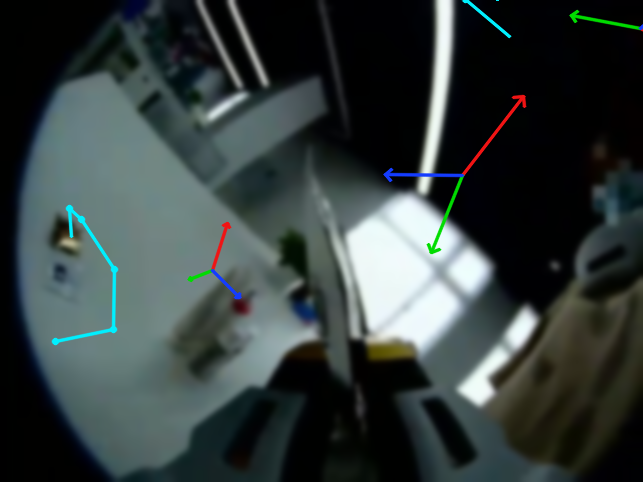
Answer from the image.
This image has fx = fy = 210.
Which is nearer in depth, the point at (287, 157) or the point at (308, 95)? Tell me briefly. The point at (308, 95) is closer to the camera.
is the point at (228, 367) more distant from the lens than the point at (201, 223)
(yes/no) No.
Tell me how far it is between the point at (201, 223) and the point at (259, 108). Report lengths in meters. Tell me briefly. Roughly 2.2 m in a straight line.
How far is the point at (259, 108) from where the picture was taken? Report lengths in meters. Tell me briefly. About 2.0 m from the camera.
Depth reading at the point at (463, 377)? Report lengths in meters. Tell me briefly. That's 1.8 m.
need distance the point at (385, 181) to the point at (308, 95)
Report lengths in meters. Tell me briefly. Straight line: 1.6 m.
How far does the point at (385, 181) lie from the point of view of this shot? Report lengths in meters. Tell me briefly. 2.9 m from the camera.
